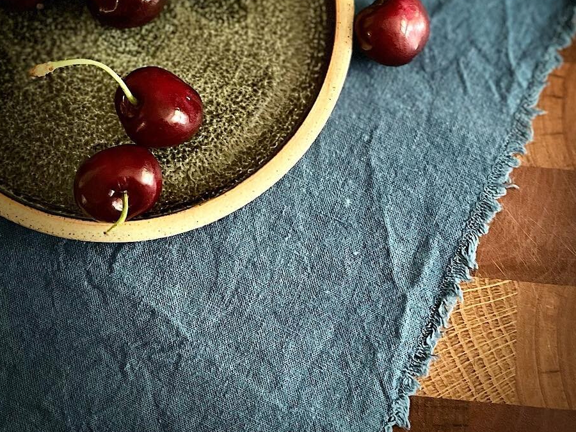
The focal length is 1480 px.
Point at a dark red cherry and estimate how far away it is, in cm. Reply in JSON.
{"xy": [147, 103], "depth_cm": 41.8}
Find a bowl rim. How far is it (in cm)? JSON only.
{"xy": [201, 208], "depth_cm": 42.6}
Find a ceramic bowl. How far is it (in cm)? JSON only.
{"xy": [193, 36], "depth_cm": 44.7}
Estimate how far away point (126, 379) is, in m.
0.431
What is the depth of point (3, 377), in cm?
43.0
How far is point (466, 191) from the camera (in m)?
0.447
